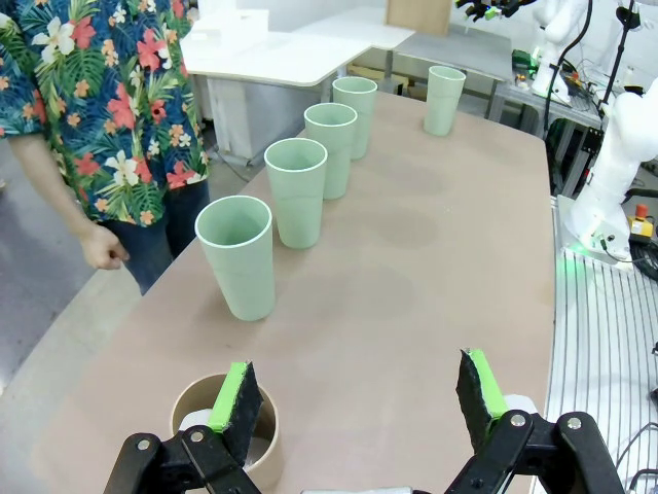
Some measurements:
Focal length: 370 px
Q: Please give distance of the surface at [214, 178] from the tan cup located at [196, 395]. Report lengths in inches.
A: 87 in
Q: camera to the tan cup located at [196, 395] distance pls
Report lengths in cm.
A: 28 cm
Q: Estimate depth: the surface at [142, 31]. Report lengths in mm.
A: 541 mm
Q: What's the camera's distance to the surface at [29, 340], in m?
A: 1.42 m
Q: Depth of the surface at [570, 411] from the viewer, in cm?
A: 54 cm
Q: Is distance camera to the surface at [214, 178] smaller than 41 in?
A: no
